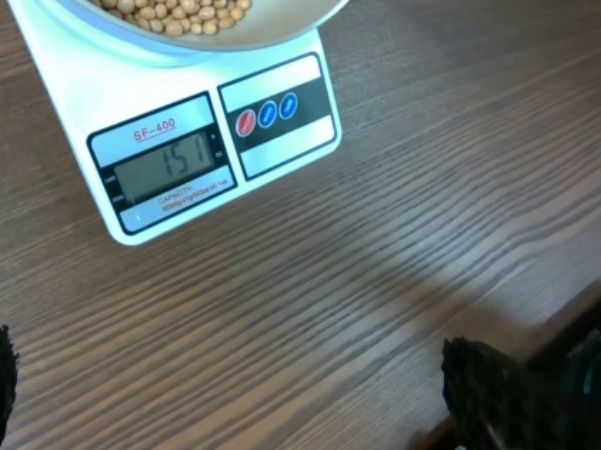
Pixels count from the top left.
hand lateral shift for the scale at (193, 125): left: 1.0 inches
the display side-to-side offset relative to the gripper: left: 1.7 inches
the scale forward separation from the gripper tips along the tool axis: 6.5 inches
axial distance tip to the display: 5.9 inches
